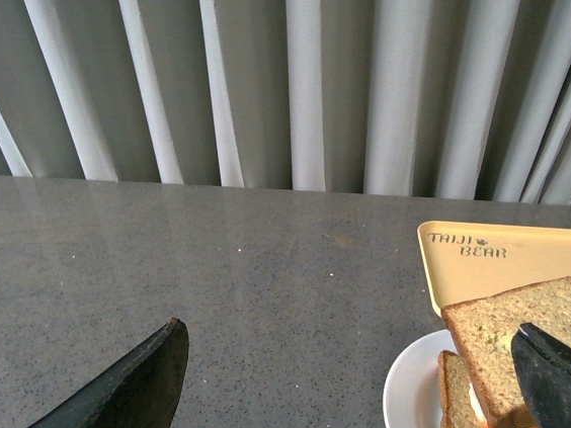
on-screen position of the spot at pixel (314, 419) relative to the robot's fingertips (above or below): Below.
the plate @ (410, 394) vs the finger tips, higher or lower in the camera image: Lower.
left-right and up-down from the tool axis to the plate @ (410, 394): Right by 75 mm, then down by 207 mm.
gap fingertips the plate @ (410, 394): 269 mm.
